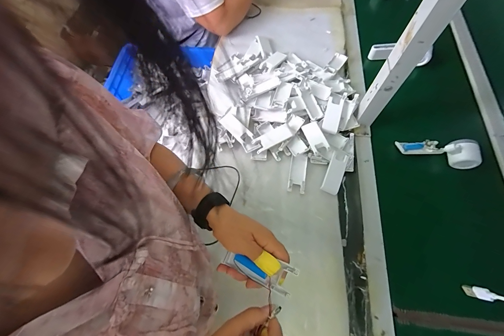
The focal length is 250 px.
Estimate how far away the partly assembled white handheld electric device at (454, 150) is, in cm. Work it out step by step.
Endpoints: (400, 151), (481, 151)
Real size ≈ 19.6 cm
Size in the image = 481 − 400 = 81 px
Distance = focal length × real size ÷ size in the image = 250 × 19.6 ÷ 81 = 60.5 cm
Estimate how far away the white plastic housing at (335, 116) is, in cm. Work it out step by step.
Endpoints: (337, 94), (328, 133)
Real size ≈ 10.3 cm
Size in the image = √((337 − 328)² + (133 − 94)²) = 40 px
Distance = focal length × real size ÷ size in the image = 250 × 10.3 ÷ 40 = 64.4 cm
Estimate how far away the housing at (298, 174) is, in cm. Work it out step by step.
Endpoints: (304, 153), (300, 193)
Real size ≈ 9.8 cm
Size in the image = √((304 − 300)² + (193 − 153)²) = 40 px
Distance = focal length × real size ÷ size in the image = 250 × 9.8 ÷ 40 = 61.2 cm
